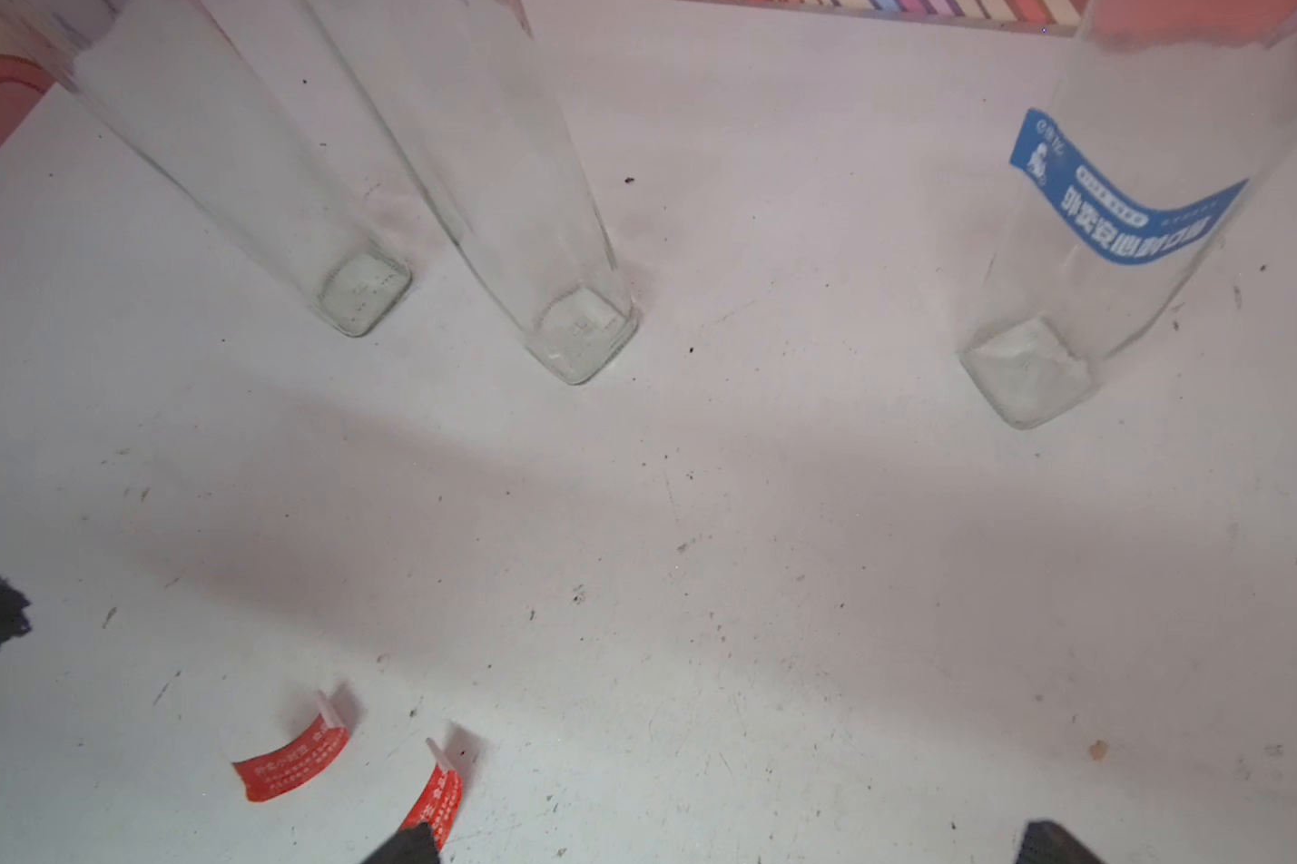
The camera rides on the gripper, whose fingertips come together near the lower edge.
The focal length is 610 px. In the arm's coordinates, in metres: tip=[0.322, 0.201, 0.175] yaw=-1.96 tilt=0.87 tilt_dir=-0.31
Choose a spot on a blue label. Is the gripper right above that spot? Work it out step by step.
Blue label: at (1115, 205)
Spot straight below the gripper: (775, 818)
Gap right in the image ≈ 0.110 m
Gap up in the image ≈ 0.159 m
Image right, in the arm's axes = (cos(yaw), sin(yaw)) = (cos(-1.96), sin(-1.96)) = (-0.379, -0.925)
Image up, in the arm's axes = (-sin(yaw), cos(yaw)) = (0.925, -0.379)
Move = gap right * image right + gap up * image up = 0.110 * (-0.379, -0.925) + 0.159 * (0.925, -0.379) = (0.105, -0.162) m
New position = tip + move = (0.322, 0.201) + (0.105, -0.162) = (0.427, 0.039) m
Length of the move = sqrt(0.105^2 + (-0.162)^2) = 0.193 m
Lined up (within 0.02 m)? 0.193 >= 0.02, so no
